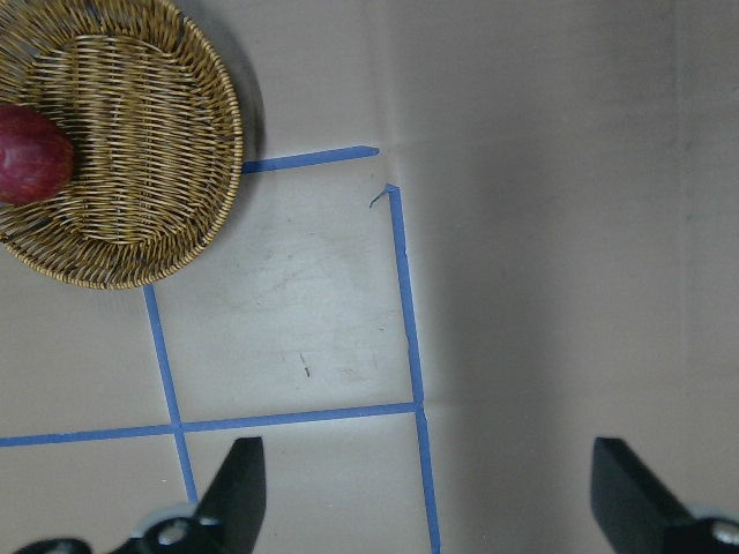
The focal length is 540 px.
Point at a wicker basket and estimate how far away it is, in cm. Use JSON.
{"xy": [127, 75], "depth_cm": 45.1}
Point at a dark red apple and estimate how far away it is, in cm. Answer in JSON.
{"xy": [37, 152], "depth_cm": 42.5}
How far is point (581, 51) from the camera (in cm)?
42.9
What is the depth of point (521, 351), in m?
0.490
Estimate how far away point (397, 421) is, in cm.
51.3
